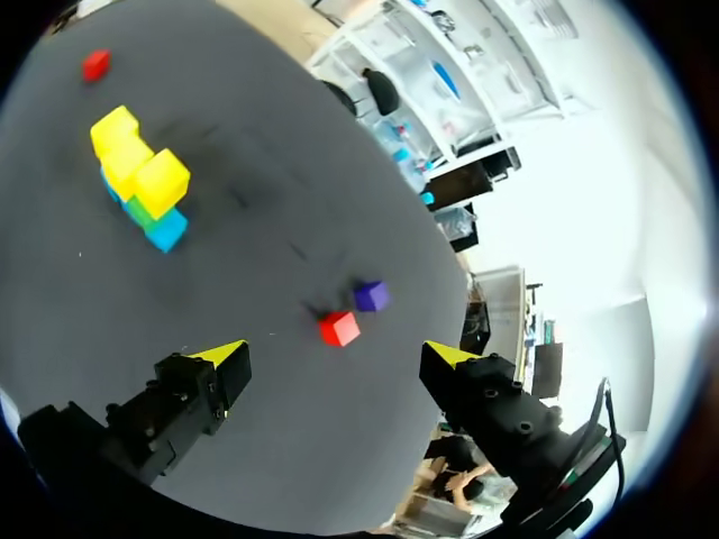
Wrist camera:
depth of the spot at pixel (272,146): 27.0 centimeters
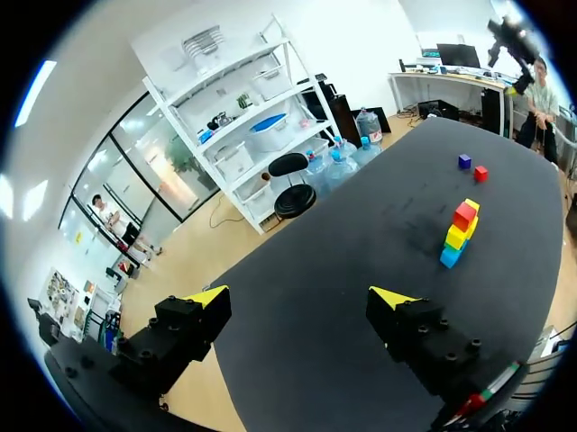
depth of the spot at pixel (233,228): 211.2 centimeters
